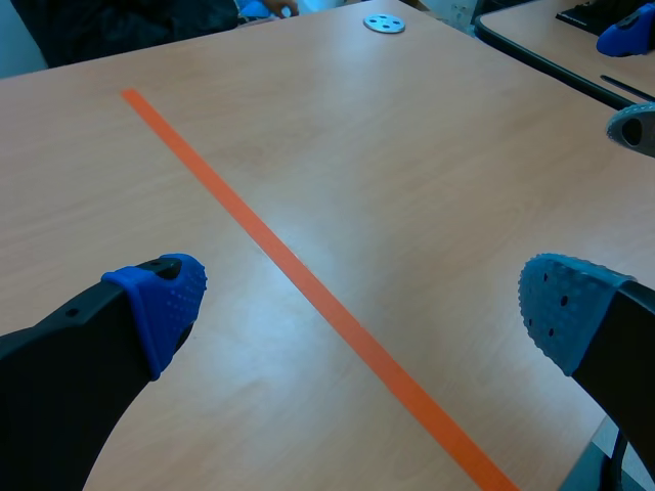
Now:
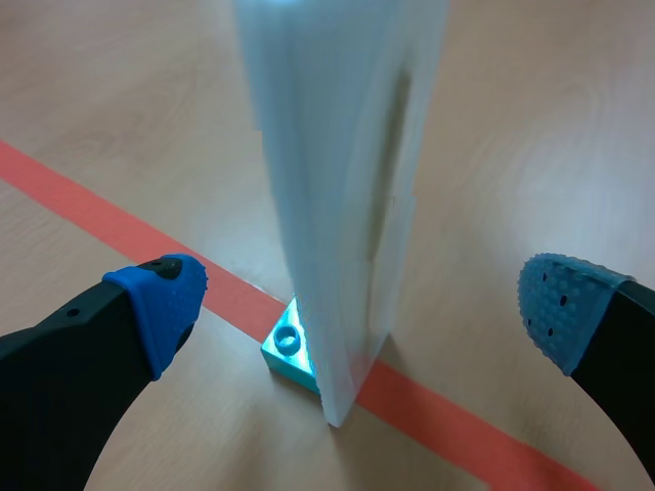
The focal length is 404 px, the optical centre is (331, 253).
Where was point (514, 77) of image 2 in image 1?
[470, 191]
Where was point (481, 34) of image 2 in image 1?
[465, 161]
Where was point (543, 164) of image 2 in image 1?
[460, 241]
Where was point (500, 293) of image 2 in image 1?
[407, 290]
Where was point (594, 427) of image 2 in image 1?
[421, 354]
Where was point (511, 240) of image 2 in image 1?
[424, 270]
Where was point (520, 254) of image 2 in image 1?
[425, 277]
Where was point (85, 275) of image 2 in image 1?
[215, 219]
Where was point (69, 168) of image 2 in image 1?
[218, 165]
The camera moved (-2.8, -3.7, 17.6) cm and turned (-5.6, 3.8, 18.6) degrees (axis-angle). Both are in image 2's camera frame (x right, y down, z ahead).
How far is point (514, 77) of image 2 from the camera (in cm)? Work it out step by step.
Match in image 1: (470, 191)
Lens distortion: small
Without the rotation = (470, 191) rotated by (5.6, -3.8, -18.6) degrees = (411, 115)
Disparity in x = 411 - 514 = -103 px
Pixels from centre = 411 - 331 = 80 px
Depth = (focal length * move right - pixels from centre * move ahead) / disparity = (404 * (-2.8) - 80 * 17.6) / (-103) = (-1131.2 - 1408) / (-103) = -2539.2 / (-103) = 24.7 cm
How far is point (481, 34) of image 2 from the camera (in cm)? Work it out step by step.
Match in image 1: (465, 161)
Lens distortion: small
Without the rotation = (465, 161) rotated by (5.6, -3.8, -18.6) degrees = (397, 86)
Disparity in x = 397 - 481 = -84 px
Pixels from centre = 397 - 331 = 66 px
Depth = (focal length * move right - pixels from centre * move ahead) / disparity = (404 * (-2.8) - 66 * 17.6) / (-84) = (-1131.2 - 1161.6) / (-84) = -2292.8 / (-84) = 27.3 cm
